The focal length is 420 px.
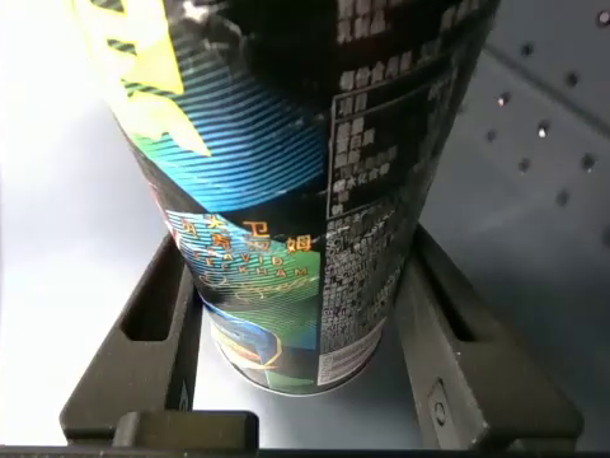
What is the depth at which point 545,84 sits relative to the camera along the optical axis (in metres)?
0.183

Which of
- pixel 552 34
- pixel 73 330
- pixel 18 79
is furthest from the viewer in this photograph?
pixel 18 79

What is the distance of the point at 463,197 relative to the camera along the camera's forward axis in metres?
0.249

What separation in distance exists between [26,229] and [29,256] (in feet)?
0.077

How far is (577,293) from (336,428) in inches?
5.08

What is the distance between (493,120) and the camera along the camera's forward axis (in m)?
0.217

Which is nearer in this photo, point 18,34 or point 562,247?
point 562,247

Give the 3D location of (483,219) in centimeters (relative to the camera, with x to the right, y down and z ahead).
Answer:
(9.7, -0.5, 23.9)

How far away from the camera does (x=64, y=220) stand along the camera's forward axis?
0.850 ft

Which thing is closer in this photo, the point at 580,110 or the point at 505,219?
the point at 580,110

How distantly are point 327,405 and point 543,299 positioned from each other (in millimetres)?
117

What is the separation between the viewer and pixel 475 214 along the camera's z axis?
0.242 meters

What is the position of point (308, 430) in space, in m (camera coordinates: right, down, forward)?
(0.001, 0.088, 0.184)

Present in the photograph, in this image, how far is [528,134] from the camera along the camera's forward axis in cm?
20.1

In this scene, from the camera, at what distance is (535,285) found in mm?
218

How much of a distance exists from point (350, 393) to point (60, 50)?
404 millimetres

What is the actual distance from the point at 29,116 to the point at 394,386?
340 mm

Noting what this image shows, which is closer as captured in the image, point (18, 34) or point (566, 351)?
point (566, 351)

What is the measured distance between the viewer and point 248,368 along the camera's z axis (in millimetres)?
122

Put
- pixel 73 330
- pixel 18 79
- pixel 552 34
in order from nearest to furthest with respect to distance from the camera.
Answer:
1. pixel 552 34
2. pixel 73 330
3. pixel 18 79

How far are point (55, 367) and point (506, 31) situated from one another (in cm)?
26.6

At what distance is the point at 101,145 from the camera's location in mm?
299

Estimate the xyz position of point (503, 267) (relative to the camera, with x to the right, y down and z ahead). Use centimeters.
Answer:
(10.1, 2.0, 22.4)
